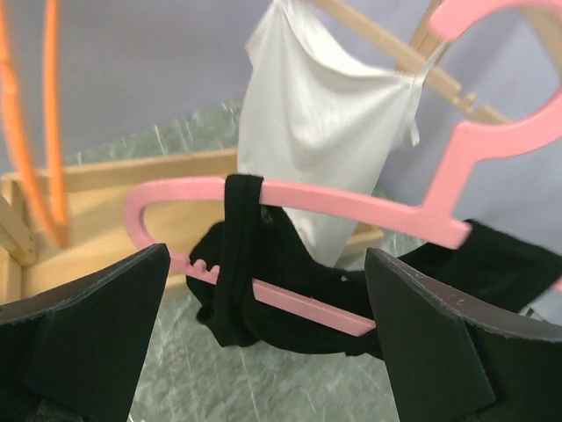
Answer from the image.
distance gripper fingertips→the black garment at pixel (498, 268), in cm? Around 13.0 cm
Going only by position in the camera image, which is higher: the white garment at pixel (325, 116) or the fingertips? The white garment at pixel (325, 116)
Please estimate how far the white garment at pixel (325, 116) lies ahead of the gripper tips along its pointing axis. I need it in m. Around 0.276 m
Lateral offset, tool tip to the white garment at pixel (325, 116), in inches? Right 2.3 in
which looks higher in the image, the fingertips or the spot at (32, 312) The fingertips
